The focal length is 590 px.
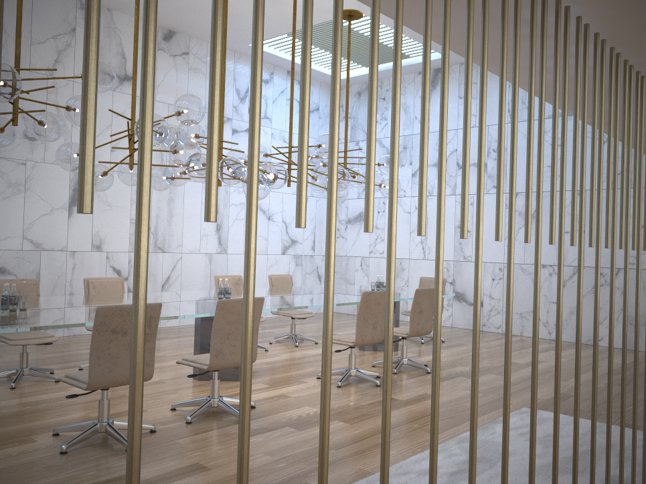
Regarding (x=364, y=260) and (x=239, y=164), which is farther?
(x=364, y=260)

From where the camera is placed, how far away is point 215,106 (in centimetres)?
109

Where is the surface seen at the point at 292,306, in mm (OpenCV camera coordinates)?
(-301, 635, 5813)

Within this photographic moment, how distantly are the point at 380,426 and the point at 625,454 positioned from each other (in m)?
1.79

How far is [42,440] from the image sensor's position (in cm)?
422

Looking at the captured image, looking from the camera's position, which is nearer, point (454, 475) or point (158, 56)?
point (454, 475)

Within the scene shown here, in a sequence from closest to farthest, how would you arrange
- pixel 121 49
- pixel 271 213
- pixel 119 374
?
pixel 119 374, pixel 121 49, pixel 271 213

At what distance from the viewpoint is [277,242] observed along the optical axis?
11910mm

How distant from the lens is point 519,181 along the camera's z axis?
10401mm

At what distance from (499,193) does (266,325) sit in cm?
891

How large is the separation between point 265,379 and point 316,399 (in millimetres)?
948

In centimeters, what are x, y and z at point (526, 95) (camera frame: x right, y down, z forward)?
(356, -257, 1036)

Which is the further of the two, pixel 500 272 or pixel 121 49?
pixel 500 272

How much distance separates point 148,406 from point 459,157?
789 cm

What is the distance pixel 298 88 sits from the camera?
12.3 m

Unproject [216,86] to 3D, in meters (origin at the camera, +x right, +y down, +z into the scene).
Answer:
(-0.20, -0.28, 1.09)

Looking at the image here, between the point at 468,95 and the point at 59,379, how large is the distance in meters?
3.64

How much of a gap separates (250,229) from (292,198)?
11102 mm

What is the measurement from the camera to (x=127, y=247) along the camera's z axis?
9.46m

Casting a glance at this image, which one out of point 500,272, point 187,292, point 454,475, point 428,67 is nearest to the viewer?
point 428,67

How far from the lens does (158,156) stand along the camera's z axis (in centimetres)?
985

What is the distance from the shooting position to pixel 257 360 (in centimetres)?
737

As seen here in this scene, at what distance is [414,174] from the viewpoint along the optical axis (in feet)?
38.9
